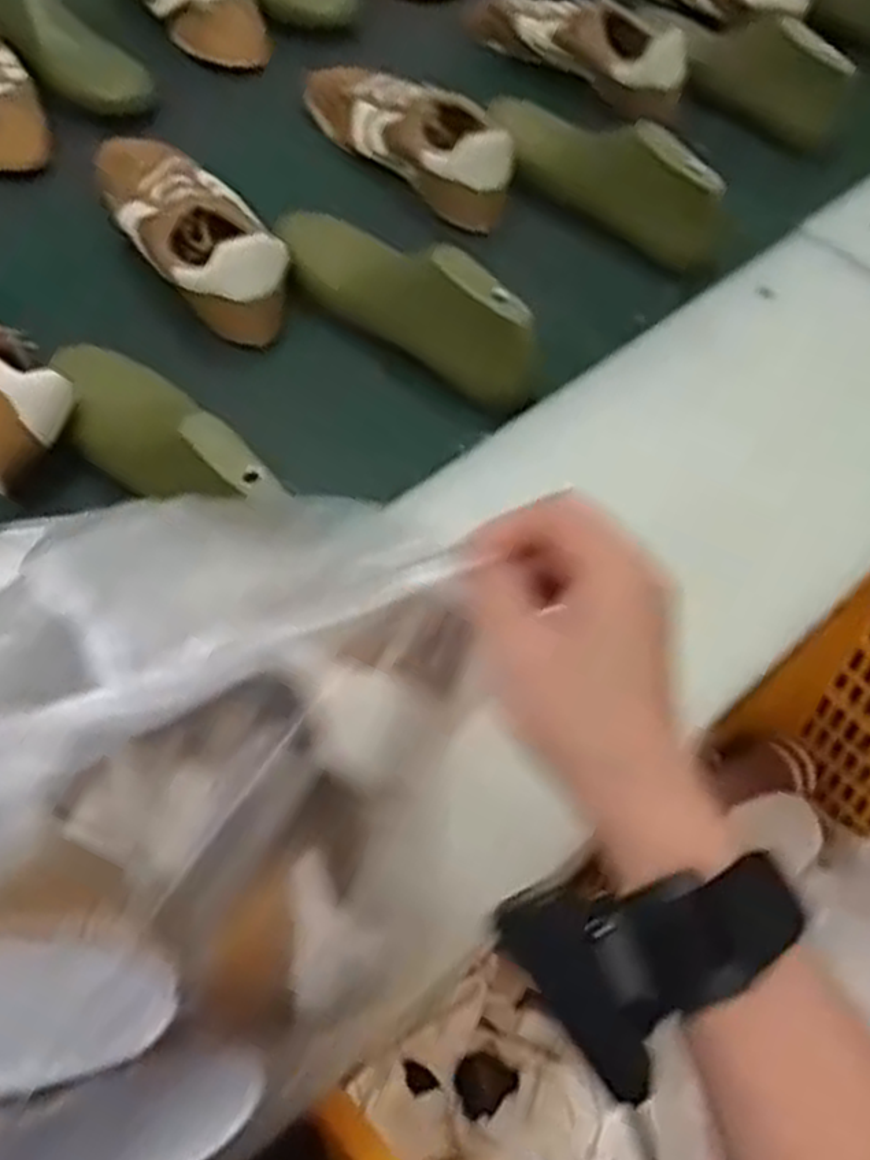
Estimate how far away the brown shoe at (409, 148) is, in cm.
99.2
